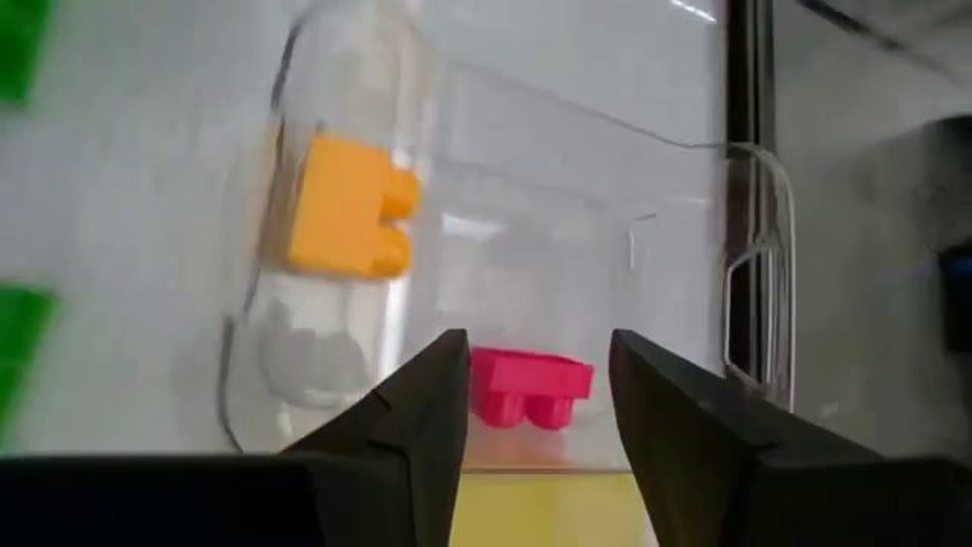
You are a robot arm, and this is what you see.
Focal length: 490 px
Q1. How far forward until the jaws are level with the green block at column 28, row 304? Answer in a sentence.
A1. Ignoring sideways offset, the green block at column 28, row 304 is ahead of the fingertips along the approach axis by 3.1 in.

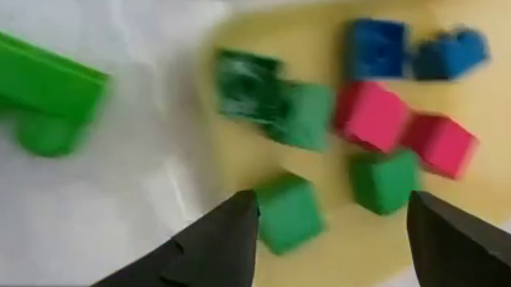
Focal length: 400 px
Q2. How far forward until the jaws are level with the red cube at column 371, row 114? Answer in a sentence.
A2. Ignoring sideways offset, the red cube at column 371, row 114 is ahead of the fingertips along the approach axis by 4.6 in.

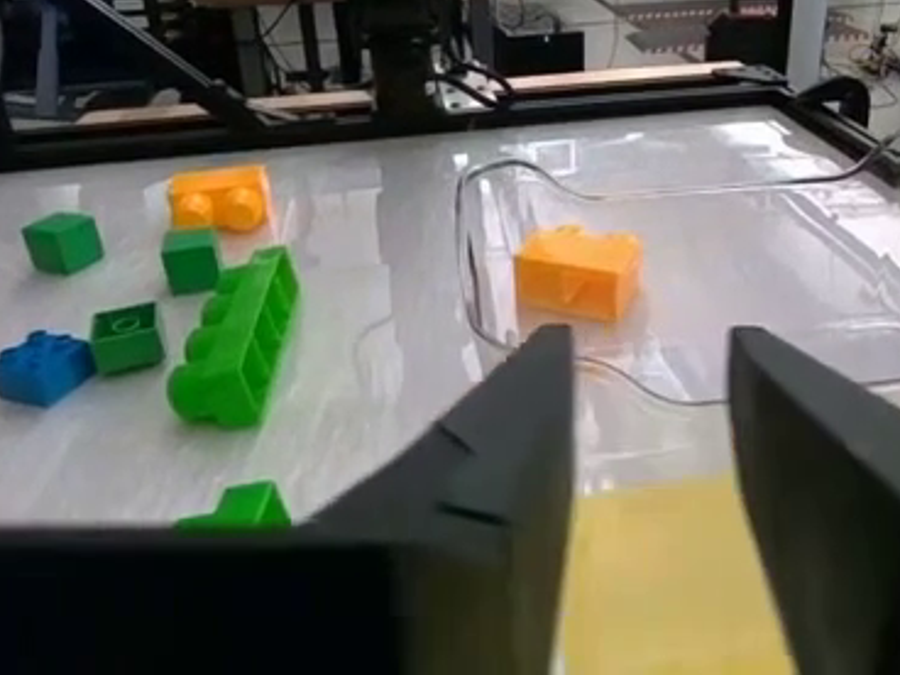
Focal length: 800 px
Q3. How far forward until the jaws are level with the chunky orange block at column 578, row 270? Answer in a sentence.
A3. Ignoring sideways offset, the chunky orange block at column 578, row 270 is ahead of the fingertips along the approach axis by 12.2 in.

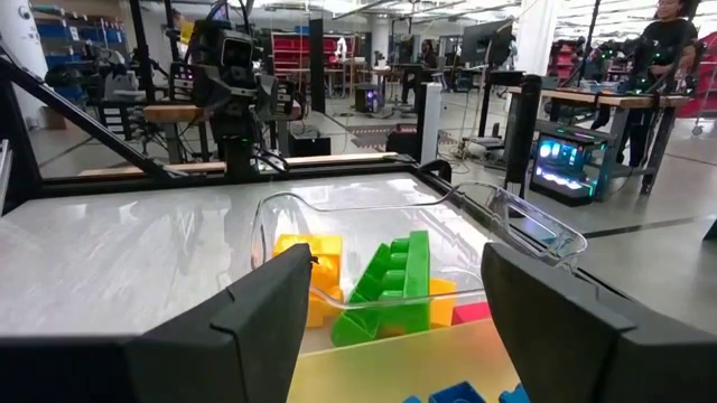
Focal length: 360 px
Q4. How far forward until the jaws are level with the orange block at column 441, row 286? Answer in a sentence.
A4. Ignoring sideways offset, the orange block at column 441, row 286 is ahead of the fingertips along the approach axis by 7.9 in.

